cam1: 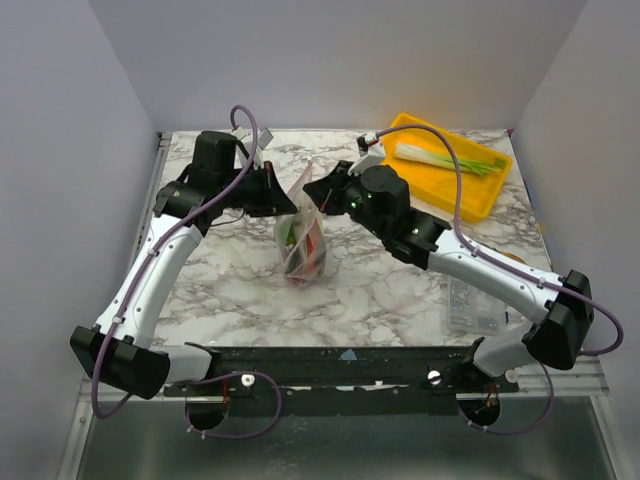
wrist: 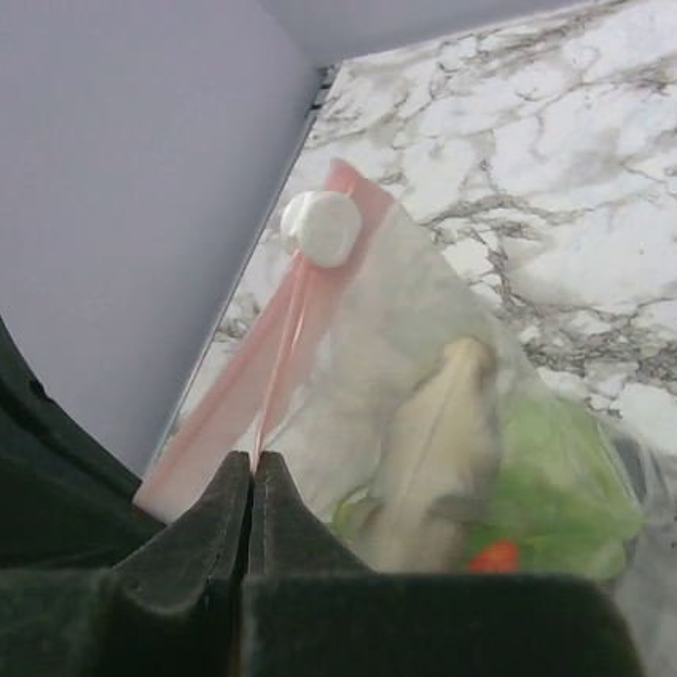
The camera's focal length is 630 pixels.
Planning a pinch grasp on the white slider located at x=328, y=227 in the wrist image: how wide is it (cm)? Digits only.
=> 1.7
